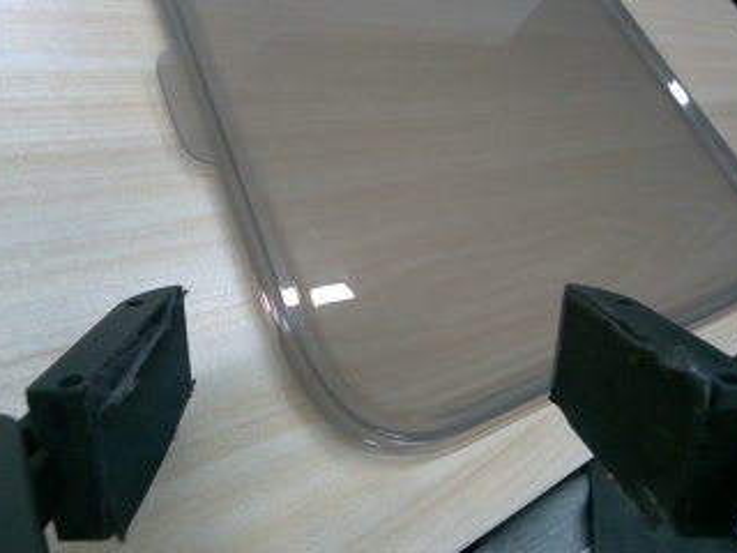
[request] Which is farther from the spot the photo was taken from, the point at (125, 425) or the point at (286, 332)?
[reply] The point at (286, 332) is more distant.
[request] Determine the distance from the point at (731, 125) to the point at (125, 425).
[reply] approx 438 millimeters
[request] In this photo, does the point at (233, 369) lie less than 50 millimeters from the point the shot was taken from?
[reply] No
